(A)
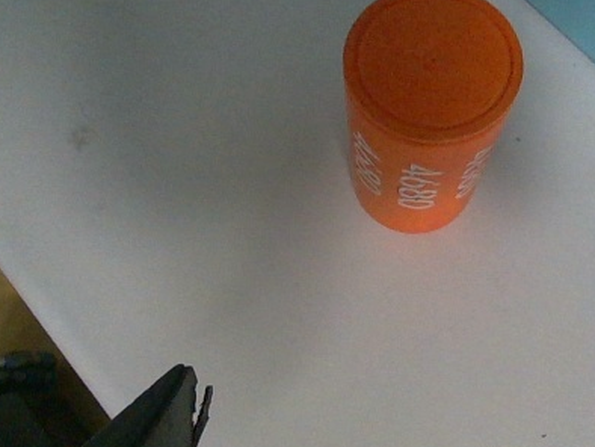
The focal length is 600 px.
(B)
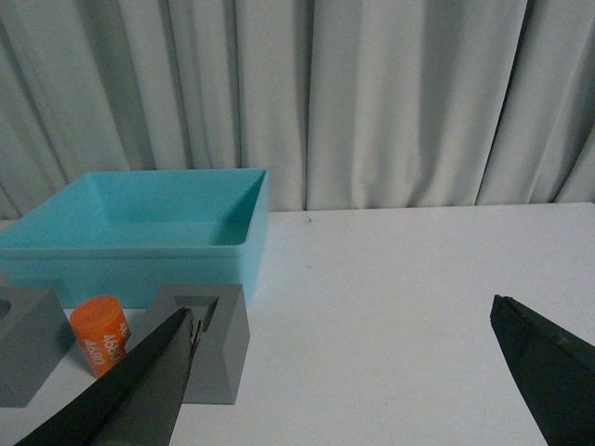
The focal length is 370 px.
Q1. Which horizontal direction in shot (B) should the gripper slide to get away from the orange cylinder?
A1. Right

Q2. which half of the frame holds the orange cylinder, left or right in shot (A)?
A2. Right

